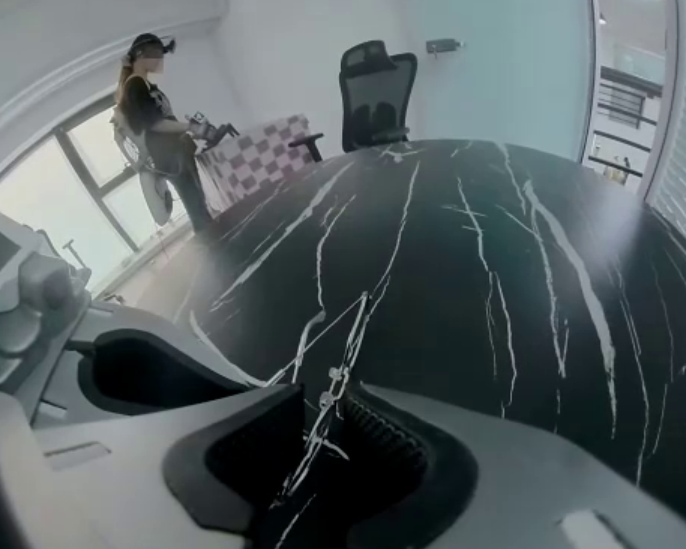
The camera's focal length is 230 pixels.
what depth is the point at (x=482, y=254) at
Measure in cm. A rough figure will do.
20 centimetres
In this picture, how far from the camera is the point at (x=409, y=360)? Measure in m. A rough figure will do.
0.15 metres
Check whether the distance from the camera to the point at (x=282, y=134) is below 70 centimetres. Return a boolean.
False
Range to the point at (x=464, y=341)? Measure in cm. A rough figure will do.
15 centimetres
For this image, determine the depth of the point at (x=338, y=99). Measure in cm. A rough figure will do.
154 centimetres
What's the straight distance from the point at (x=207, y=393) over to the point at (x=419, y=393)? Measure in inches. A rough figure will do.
5 inches
